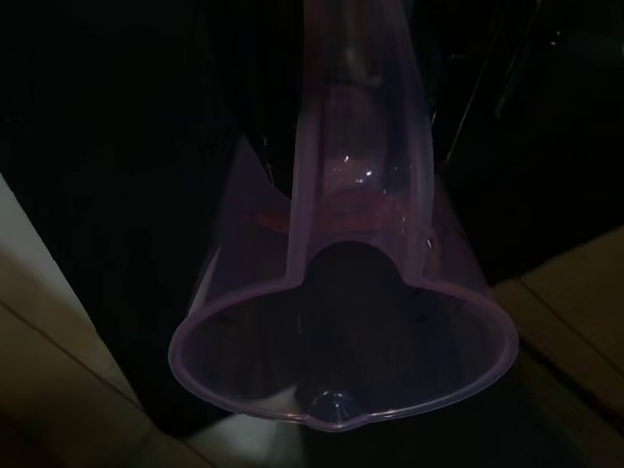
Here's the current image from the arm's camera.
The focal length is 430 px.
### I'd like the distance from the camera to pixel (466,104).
7.3 cm from the camera.

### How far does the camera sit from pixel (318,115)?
Estimated at 7.8 cm.

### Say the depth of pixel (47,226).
It's roughly 65.9 cm from the lens.

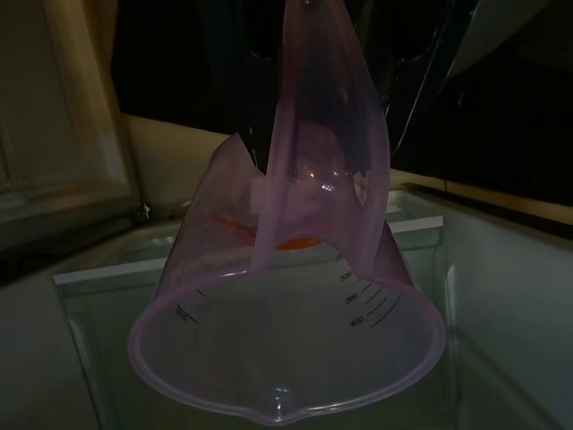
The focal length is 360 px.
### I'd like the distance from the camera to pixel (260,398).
13.0 cm from the camera.

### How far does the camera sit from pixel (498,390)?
Estimated at 32.2 cm.

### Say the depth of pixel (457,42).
It's roughly 6.2 cm from the lens.

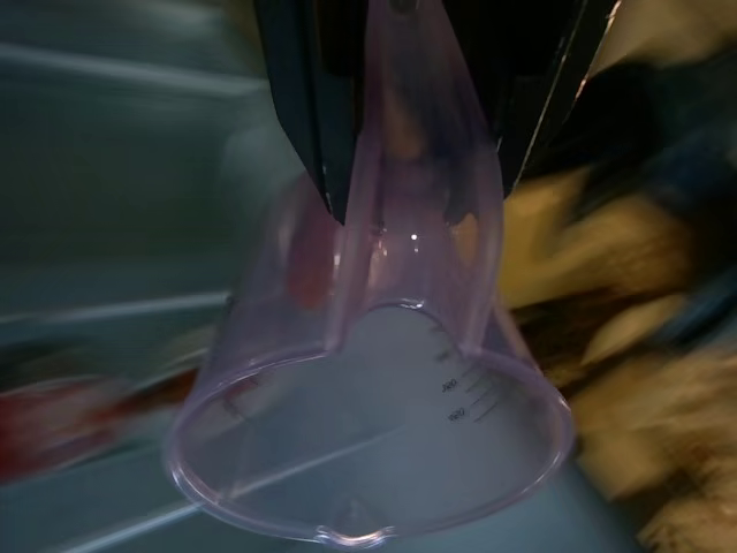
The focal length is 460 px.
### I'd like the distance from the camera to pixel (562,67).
6.4 cm from the camera.

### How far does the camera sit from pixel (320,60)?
Estimated at 6.3 cm.

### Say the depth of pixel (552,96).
It's roughly 6.8 cm from the lens.

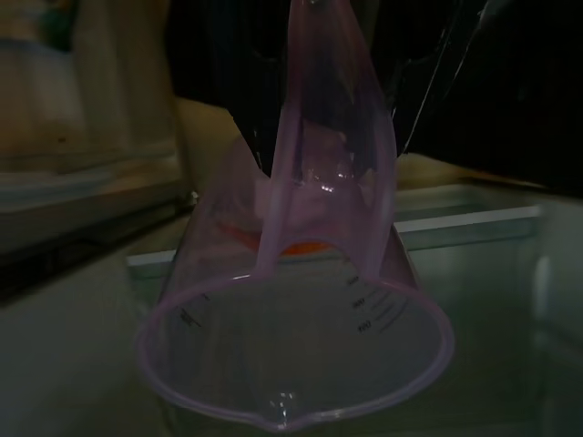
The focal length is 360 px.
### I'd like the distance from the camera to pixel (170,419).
43.6 cm from the camera.

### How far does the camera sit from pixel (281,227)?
Estimated at 7.0 cm.

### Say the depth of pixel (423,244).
It's roughly 38.5 cm from the lens.

